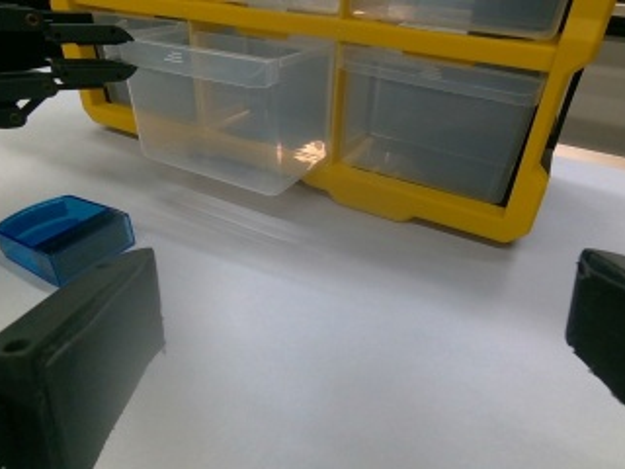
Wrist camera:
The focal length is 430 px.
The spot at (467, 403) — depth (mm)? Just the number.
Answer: 174
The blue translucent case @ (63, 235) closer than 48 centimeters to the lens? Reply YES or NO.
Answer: YES
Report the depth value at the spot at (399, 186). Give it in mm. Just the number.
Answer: 279
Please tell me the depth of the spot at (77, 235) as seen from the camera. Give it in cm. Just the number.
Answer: 22.7
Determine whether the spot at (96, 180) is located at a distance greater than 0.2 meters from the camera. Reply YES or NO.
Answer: YES
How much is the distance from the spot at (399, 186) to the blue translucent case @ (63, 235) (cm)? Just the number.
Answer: 19.8
